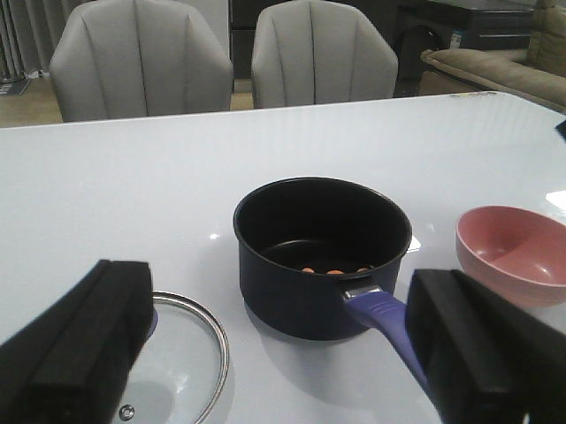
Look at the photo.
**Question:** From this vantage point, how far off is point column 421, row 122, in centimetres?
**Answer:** about 90 centimetres

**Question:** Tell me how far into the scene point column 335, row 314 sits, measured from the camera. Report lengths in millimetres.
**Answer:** about 371 millimetres

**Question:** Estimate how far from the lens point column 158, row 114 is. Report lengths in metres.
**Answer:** about 1.32 metres

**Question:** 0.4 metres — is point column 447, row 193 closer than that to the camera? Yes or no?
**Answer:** no

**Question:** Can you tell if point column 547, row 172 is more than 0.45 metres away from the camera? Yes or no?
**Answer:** yes

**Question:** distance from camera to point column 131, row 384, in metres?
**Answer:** about 0.36 metres

